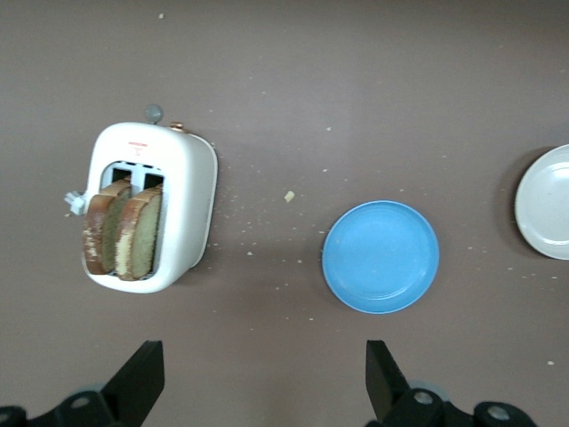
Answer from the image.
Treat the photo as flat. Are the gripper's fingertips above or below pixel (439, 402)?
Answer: above
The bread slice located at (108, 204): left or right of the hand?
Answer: left
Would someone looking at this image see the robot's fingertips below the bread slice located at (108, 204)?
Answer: yes
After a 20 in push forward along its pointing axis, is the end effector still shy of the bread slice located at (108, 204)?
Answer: no
